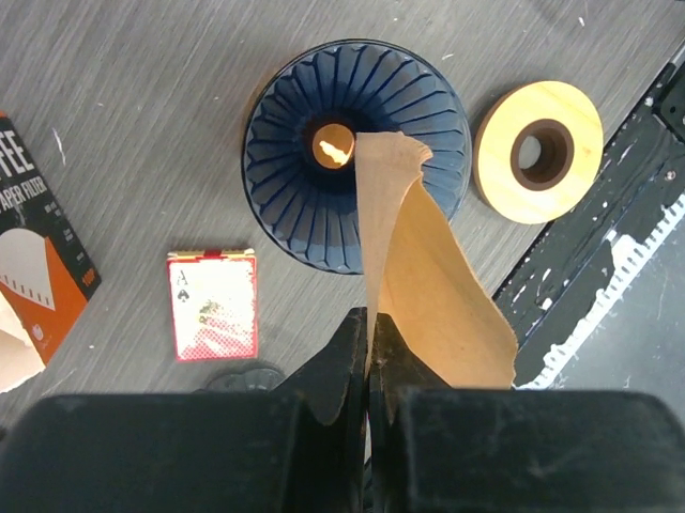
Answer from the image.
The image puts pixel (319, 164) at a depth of 253 mm.
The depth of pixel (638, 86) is 405 mm.
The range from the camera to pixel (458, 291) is 157 mm.
